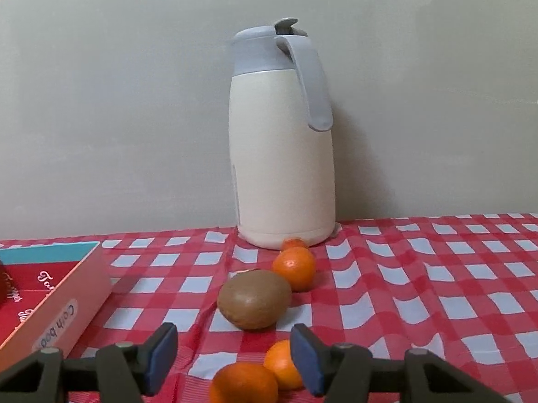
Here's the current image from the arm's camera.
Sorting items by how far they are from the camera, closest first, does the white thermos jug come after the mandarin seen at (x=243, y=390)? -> yes
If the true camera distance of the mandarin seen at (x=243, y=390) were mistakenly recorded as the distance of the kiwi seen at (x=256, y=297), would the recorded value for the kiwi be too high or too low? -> too low
